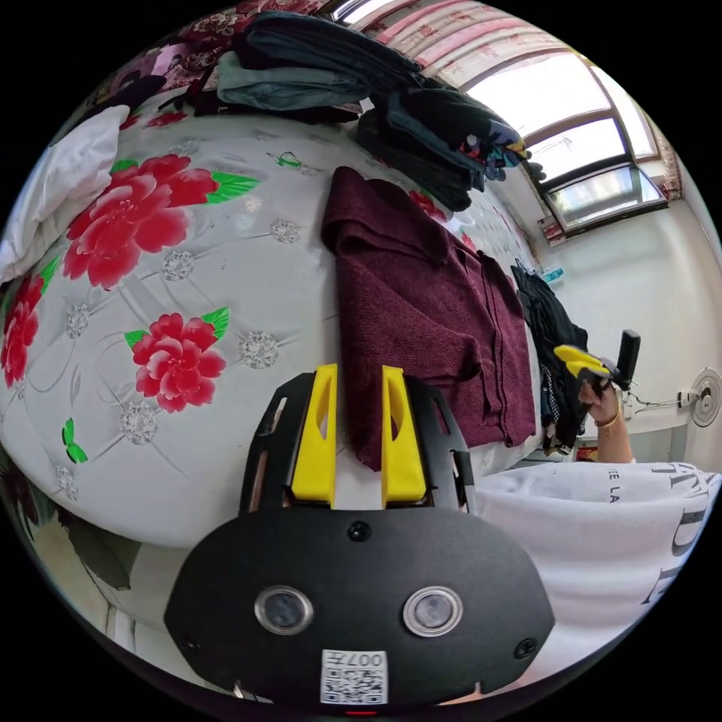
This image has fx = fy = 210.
The burgundy wool skirt at 421,316 sits thirty centimetres from the camera.
Relative to the camera, the black garment at 553,338 sits at a depth of seventy-six centimetres.
In the real scene, the spot at pixel 429,356 and the burgundy wool skirt at 421,316 are separated by six centimetres, point to point.
Seen from the camera, the spot at pixel 347,411 lies at a depth of twenty-two centimetres.
